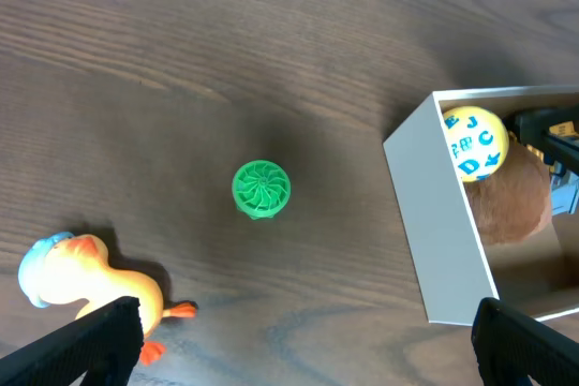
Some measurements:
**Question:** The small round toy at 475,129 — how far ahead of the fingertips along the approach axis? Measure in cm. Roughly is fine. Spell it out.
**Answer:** twenty-one centimetres

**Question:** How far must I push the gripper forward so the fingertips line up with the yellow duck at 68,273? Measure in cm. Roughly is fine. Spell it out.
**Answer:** twelve centimetres

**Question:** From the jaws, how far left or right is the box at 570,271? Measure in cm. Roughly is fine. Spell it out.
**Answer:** twenty-nine centimetres right

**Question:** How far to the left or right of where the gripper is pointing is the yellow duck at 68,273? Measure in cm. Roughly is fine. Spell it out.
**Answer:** sixteen centimetres left

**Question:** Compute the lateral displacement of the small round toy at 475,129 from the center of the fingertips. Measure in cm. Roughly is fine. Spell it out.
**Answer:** fourteen centimetres right

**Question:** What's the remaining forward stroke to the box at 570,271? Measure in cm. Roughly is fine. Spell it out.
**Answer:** twenty-three centimetres

